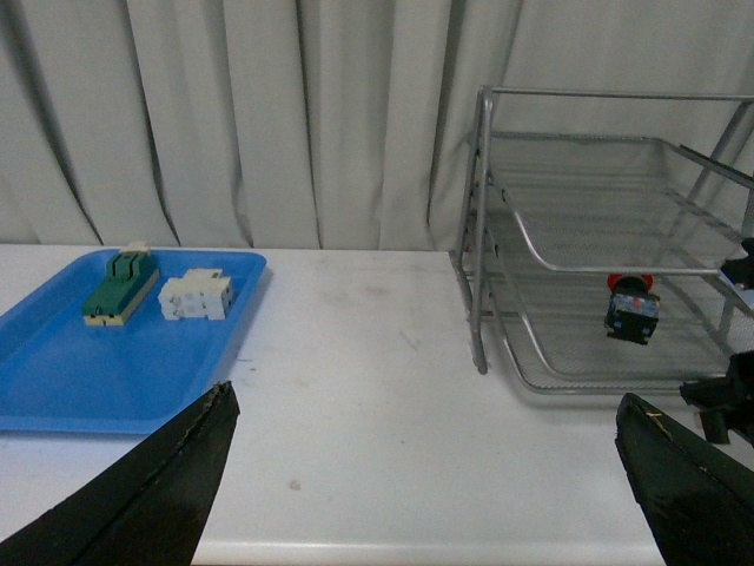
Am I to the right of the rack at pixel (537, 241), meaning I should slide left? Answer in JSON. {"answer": false}
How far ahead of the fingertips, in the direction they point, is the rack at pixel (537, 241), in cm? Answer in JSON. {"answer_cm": 27.6}
